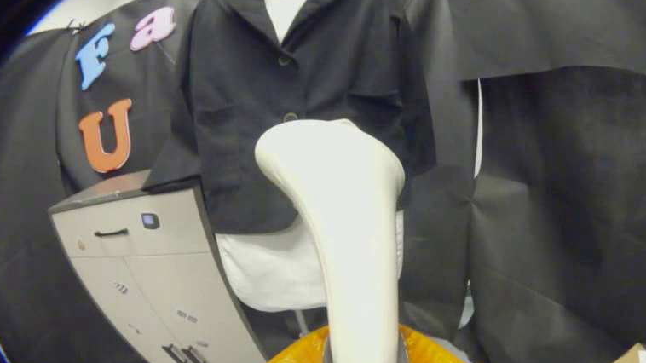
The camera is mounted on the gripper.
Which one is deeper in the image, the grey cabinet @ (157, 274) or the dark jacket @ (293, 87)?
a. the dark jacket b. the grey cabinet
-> b
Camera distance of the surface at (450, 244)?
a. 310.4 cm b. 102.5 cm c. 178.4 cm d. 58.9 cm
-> b
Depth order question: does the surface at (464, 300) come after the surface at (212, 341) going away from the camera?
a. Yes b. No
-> a
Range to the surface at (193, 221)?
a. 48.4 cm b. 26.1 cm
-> a
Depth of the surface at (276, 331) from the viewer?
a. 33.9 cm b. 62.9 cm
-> b
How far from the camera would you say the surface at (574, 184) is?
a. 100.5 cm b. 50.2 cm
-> b
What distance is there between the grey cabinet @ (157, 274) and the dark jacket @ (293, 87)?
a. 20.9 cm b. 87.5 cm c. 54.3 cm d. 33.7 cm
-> c
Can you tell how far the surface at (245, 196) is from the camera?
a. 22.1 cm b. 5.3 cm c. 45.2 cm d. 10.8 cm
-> c
